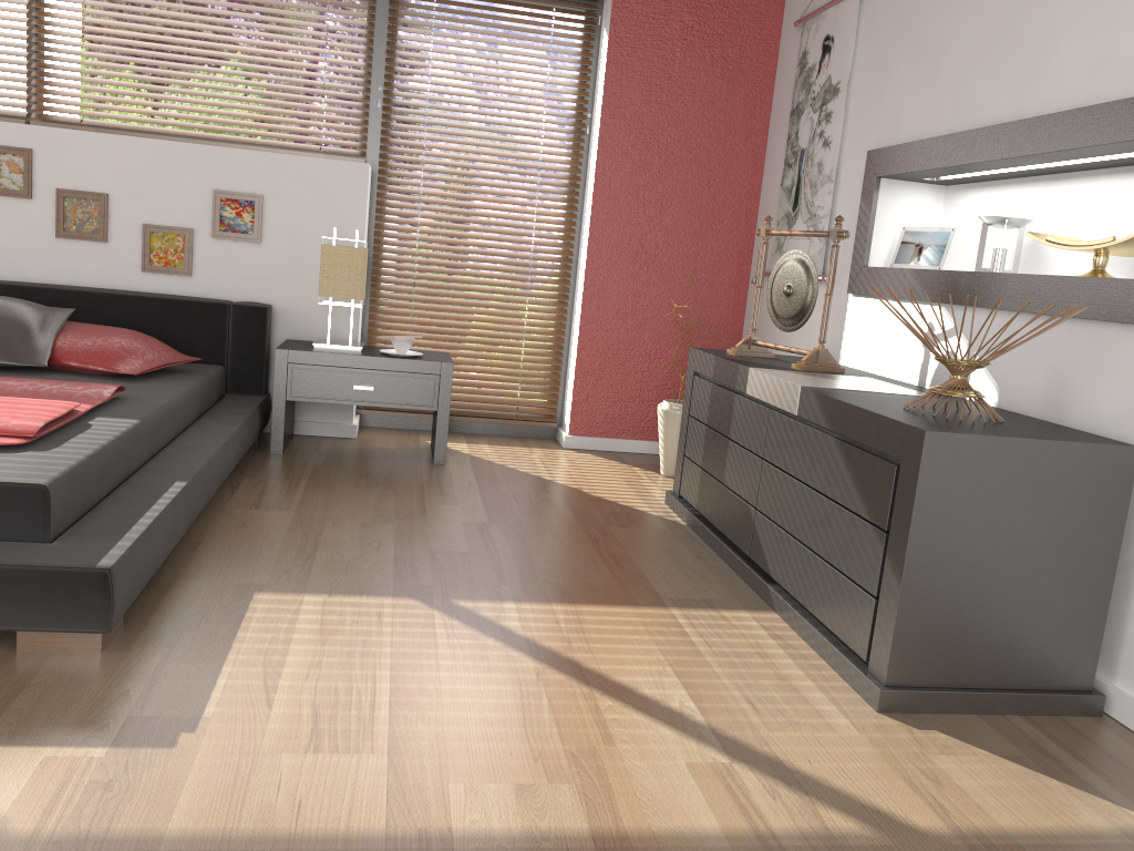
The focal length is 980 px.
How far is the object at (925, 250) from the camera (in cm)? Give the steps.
Edges: (890, 265), (954, 230)
Actual size ~ 25.1 cm
Apparent size = sqrt((954 - 890)**2 + (265 - 230)**2) = 73 px
Depth = focal length * actual size / apparent size = 980 * 25.1 / 73 = 337.0 cm
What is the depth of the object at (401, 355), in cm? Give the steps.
Edges: (380, 351), (423, 354)
Actual size ~ 17.9 cm
Apparent size = sqrt((423 - 380)**2 + (354 - 351)**2) = 43 px
Depth = focal length * actual size / apparent size = 980 * 17.9 / 43 = 408.0 cm
